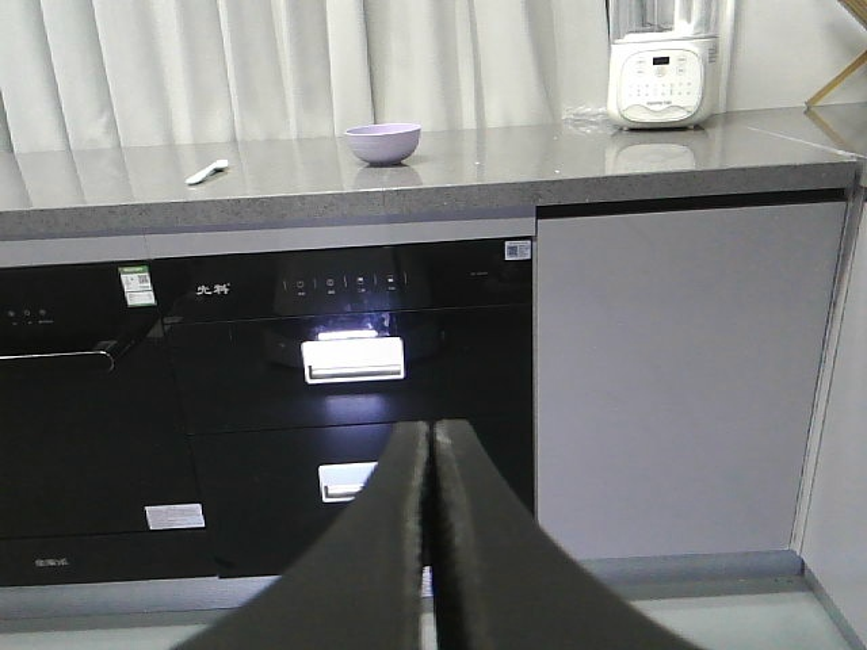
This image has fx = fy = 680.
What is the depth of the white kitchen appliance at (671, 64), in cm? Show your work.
True size ≈ 19.2 cm
Opposite edges: (610, 64), (717, 64)
Size in pixels = 717 - 610 = 107 px
Distance from the camera = focal length · true size / size in pixels = 680 · 19.2 / 107 = 122.0 cm
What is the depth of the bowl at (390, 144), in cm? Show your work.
True size ≈ 11.2 cm
Opposite edges: (348, 144), (416, 144)
Size in pixels = 416 - 348 = 68 px
Distance from the camera = focal length · true size / size in pixels = 680 · 11.2 / 68 = 112.0 cm
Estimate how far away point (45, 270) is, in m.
1.04
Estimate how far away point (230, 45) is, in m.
1.51
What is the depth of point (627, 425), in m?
1.16
